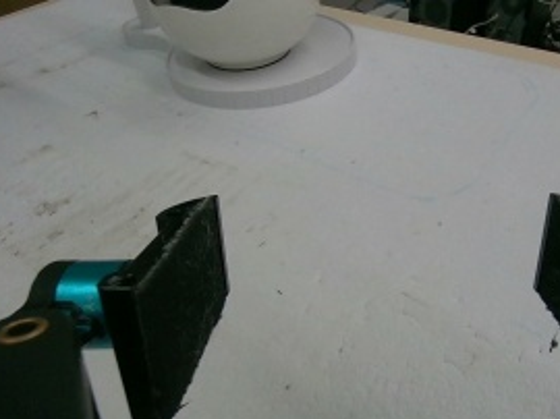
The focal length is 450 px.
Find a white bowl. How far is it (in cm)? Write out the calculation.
Location: (241, 36)
Edges: (166, 35), (305, 35)
Size in the image = 305 - 166 = 139 px
Real size ≈ 10.6 cm
Distance from the camera = focal length × real size / size in the image = 450 × 10.6 / 139 = 34.3 cm
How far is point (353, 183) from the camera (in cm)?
27.5
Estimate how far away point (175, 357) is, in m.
0.082
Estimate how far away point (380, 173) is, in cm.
28.1
